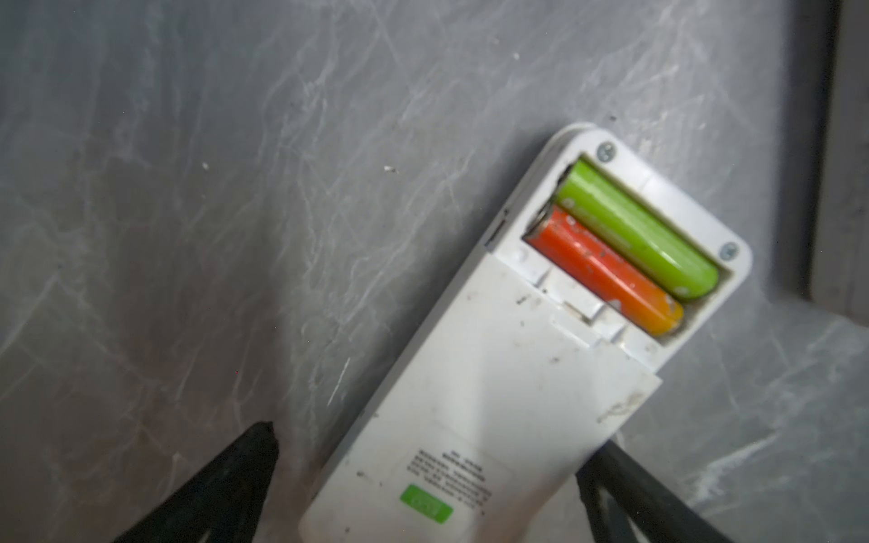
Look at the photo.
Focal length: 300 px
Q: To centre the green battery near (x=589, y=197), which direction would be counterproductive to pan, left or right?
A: left
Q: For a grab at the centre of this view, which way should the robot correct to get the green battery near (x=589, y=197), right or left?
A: right
